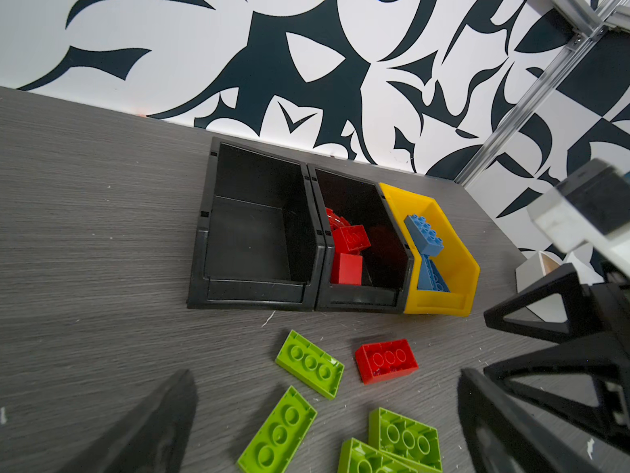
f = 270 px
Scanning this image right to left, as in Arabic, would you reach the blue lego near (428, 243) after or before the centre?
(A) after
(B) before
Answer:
(B)
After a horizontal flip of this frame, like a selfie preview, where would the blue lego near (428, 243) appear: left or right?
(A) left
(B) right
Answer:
(A)
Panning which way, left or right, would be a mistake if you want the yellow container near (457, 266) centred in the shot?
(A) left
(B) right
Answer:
(A)
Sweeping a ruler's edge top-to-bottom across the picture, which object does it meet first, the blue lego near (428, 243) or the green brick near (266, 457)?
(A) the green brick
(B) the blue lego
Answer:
(B)
